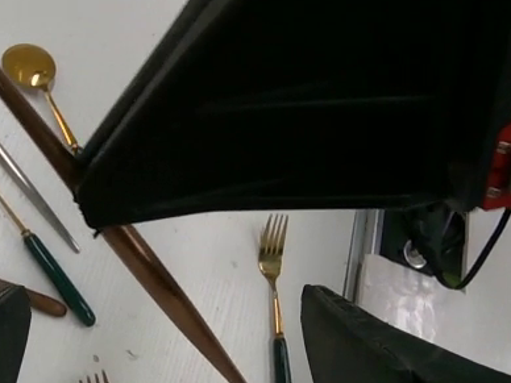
Question: Answer left or right: which side of the dark green handle at (70,295) is the hand on in the photo?
Answer: right

Question: Determine whether a 5cm forward translation of the gripper moves the fingertips beyond the point level with the dark green handle at (70,295). Return a boolean.
Answer: false

